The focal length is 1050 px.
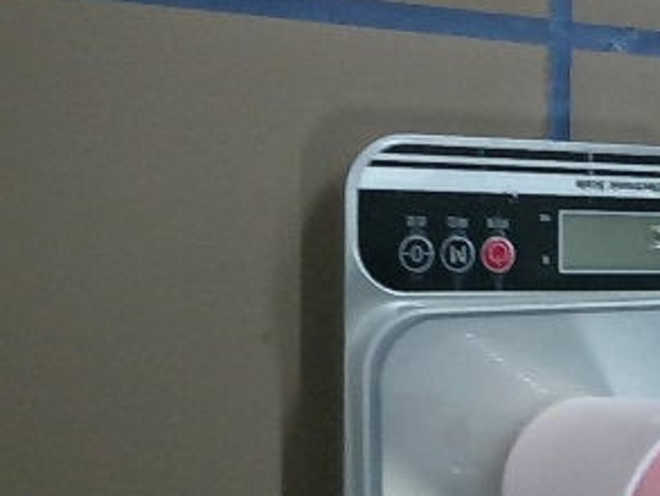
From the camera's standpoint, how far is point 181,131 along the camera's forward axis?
1.129 feet

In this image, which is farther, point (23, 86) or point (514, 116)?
point (514, 116)

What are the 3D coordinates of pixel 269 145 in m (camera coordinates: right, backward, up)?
(-0.020, -0.352, 0.034)

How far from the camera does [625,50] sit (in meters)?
0.386

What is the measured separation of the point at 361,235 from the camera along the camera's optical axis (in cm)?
34.0

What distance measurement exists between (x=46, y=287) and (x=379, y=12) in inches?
5.60

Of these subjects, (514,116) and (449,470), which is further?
(514,116)

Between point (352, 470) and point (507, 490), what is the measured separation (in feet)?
0.161

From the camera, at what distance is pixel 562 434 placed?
31.1cm

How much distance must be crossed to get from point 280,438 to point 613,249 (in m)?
0.132

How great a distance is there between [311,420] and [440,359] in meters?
0.053

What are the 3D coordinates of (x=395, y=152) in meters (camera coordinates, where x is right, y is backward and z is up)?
(0.021, -0.342, 0.031)

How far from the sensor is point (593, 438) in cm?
29.2

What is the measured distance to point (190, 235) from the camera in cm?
34.6

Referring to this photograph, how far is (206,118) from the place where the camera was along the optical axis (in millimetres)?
346

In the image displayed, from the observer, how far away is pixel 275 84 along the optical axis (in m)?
0.352

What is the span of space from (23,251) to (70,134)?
0.039m

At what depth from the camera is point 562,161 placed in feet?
1.173

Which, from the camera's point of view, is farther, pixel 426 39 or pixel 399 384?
pixel 426 39

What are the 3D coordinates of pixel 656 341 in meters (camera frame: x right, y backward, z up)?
(0.112, -0.353, -0.032)

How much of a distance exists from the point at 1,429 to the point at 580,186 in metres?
0.203
